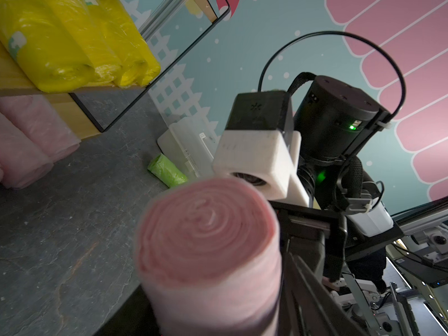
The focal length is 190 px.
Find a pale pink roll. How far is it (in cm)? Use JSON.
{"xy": [30, 111], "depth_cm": 27.6}
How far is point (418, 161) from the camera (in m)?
0.570
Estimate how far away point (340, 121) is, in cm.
14.8
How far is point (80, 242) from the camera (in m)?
0.301
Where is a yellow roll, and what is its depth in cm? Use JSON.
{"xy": [52, 60], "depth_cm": 16.9}
